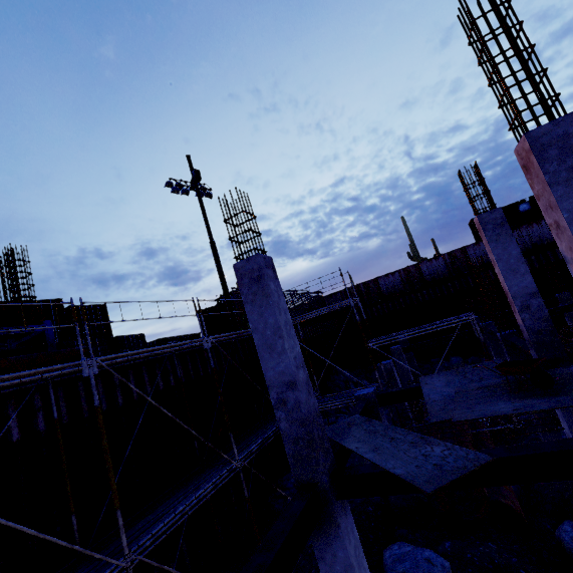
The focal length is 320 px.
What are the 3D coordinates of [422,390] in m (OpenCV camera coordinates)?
(3.74, 2.88, 8.88)

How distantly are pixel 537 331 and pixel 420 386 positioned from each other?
335 centimetres

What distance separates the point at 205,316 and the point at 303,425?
1751 cm

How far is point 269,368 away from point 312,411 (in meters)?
1.10

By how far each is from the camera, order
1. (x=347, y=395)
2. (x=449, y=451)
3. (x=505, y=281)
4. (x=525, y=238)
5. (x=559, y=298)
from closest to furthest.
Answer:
(x=449, y=451) < (x=505, y=281) < (x=347, y=395) < (x=559, y=298) < (x=525, y=238)

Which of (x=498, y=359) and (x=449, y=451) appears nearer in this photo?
(x=449, y=451)

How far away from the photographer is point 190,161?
19344 mm

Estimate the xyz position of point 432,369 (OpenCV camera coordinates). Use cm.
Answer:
(1066, 615, 2373)

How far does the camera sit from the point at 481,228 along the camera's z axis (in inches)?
355

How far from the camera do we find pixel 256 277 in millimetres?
6087

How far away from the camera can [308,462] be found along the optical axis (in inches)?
219

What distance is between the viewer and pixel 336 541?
210 inches

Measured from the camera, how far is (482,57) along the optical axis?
16.4 feet

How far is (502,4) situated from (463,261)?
27.2 m

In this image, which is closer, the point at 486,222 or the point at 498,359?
the point at 486,222

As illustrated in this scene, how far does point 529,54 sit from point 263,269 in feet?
16.8

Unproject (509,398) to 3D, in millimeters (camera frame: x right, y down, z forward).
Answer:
(4329, 2196, 6309)

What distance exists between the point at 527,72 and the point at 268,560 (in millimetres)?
7261

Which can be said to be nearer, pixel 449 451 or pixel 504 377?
pixel 449 451

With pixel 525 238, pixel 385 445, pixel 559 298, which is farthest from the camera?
pixel 525 238

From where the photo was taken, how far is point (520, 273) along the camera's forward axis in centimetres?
857

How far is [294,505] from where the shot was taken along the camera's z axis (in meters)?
4.97

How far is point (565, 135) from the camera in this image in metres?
4.26
